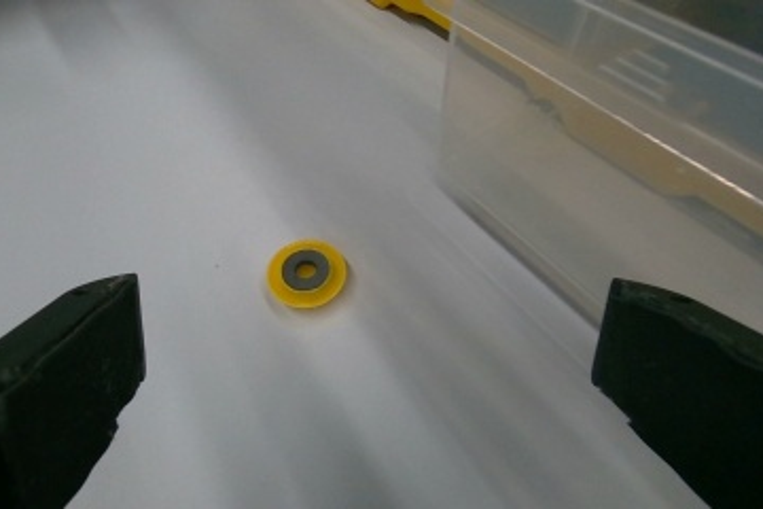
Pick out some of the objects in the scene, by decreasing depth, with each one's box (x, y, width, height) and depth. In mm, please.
1. yellow round washer: [267, 240, 81, 70]; 171 mm
2. yellow plastic object: [267, 240, 81, 70]; 166 mm

